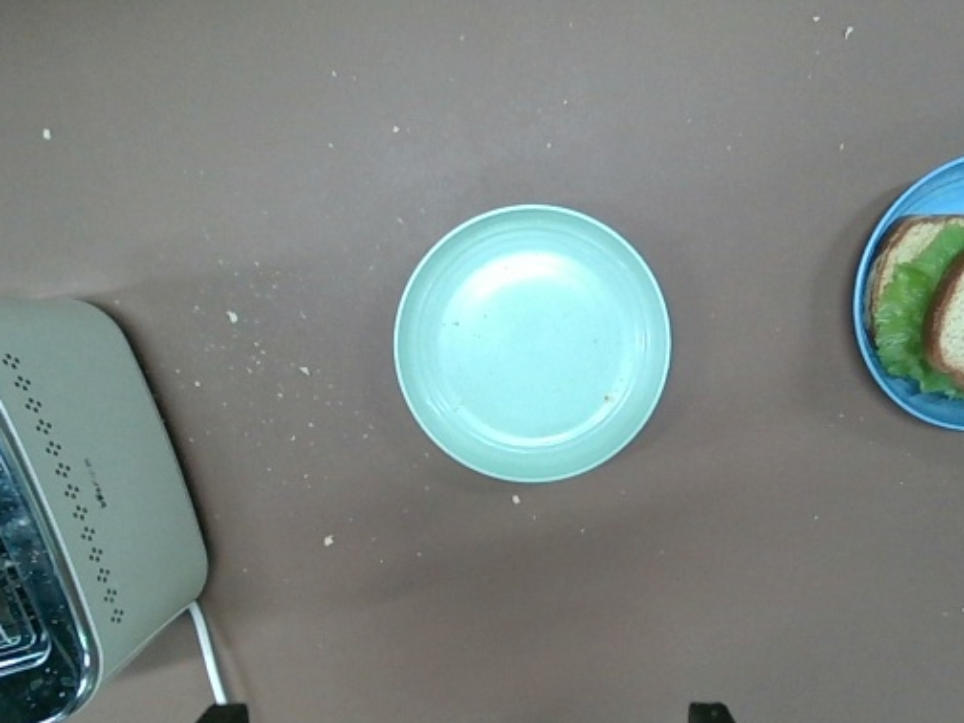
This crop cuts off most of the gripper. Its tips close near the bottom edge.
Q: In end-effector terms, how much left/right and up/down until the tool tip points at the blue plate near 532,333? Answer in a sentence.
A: Jog 0.8 inches to the right and 4.1 inches up.
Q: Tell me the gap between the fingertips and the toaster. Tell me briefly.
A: About 13.2 inches from the toaster.
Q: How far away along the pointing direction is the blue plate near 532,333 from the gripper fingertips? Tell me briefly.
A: Still 15.4 inches.
